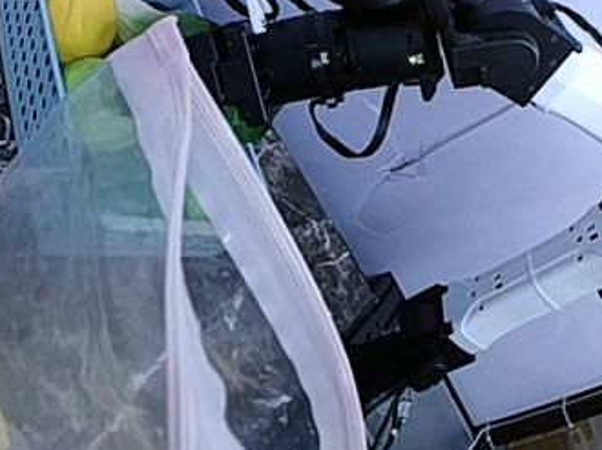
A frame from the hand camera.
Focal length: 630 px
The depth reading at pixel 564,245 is 54cm.
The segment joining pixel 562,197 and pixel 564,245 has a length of 25cm.
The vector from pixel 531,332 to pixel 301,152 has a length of 41cm.
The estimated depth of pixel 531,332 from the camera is 82cm.
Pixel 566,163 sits 75cm from the camera.
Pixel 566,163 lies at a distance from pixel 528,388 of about 32cm.
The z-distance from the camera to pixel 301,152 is 89cm.
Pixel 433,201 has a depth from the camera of 84cm.
